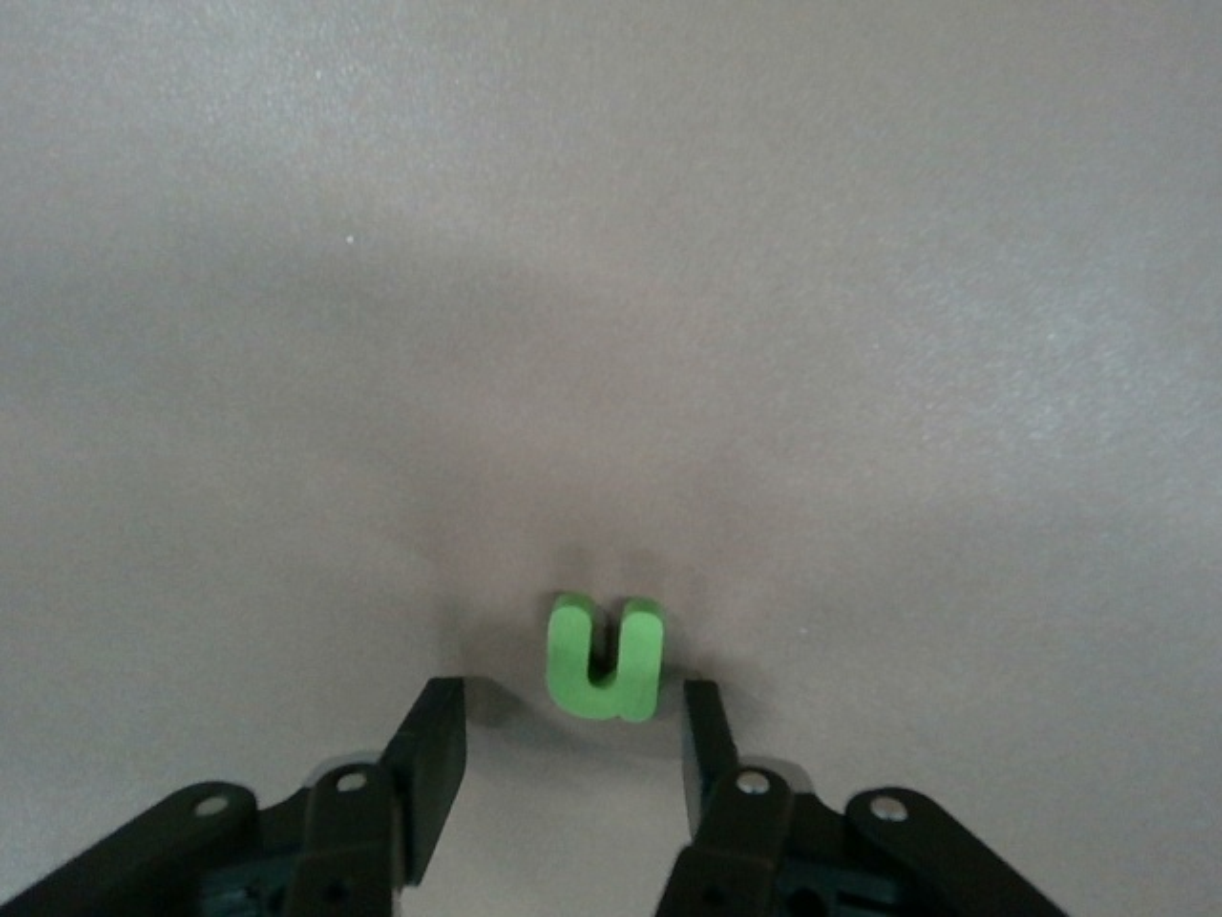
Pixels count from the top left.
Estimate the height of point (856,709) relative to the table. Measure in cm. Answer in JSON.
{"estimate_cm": 0.0}
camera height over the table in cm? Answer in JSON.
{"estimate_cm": 14.6}
